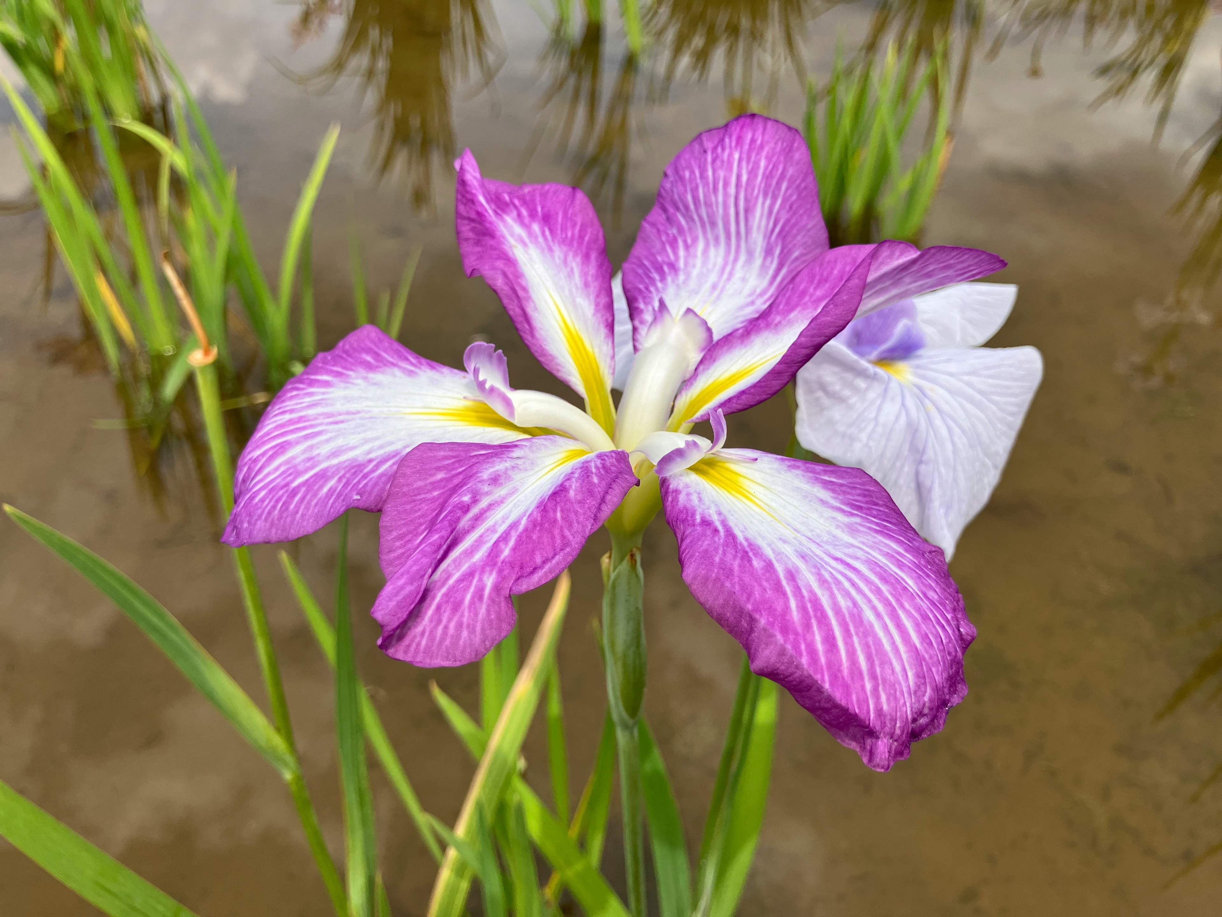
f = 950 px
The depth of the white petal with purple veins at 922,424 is twenty-two centimetres.
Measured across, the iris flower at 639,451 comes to fourteen centimetres.
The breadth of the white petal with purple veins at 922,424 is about five centimetres.
